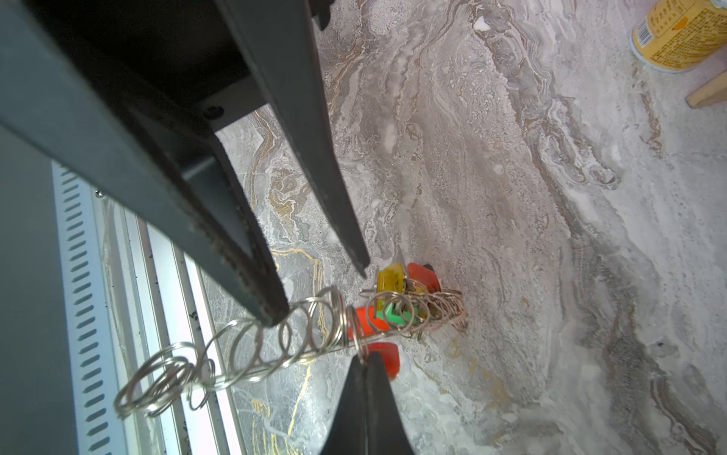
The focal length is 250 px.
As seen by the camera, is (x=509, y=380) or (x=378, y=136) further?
(x=378, y=136)

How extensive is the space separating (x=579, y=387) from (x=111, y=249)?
0.444 m

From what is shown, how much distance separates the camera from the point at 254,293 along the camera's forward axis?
64 millimetres

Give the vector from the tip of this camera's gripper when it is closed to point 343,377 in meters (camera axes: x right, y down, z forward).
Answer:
(-0.018, 0.074, 0.123)

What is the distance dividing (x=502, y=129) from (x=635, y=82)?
0.503ft

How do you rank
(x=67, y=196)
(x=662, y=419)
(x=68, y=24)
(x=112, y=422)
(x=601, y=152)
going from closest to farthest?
(x=68, y=24)
(x=662, y=419)
(x=112, y=422)
(x=601, y=152)
(x=67, y=196)

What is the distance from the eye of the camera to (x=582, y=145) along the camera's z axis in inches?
10.15

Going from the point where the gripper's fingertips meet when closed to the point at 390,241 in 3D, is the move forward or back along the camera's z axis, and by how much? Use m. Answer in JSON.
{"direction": "forward", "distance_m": 0.151}

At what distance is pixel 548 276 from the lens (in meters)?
0.228

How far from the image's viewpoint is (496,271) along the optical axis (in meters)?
0.232

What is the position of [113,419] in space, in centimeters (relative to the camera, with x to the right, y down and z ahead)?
(-21.6, 15.9, 21.9)

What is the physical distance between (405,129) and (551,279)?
19.2 centimetres

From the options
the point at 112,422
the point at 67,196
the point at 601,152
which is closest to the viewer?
the point at 112,422

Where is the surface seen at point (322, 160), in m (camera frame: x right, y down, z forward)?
(-0.011, -0.014, 0.062)

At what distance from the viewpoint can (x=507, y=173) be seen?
25.5 cm

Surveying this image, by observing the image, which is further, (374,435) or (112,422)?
(112,422)

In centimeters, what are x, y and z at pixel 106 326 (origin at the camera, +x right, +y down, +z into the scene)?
(-24.3, 9.2, 24.0)

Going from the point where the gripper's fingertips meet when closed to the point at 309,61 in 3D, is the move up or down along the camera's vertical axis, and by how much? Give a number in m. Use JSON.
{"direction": "up", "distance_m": 0.083}

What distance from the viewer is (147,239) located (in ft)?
0.861

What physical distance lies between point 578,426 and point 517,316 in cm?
8.3

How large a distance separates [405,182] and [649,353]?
9.44 inches

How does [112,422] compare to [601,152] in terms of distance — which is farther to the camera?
[601,152]

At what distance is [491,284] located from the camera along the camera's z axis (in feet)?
0.751

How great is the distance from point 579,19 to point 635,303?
0.978ft

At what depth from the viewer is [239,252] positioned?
66mm

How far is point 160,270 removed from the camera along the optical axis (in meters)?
0.253

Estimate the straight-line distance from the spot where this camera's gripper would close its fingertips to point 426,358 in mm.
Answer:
146
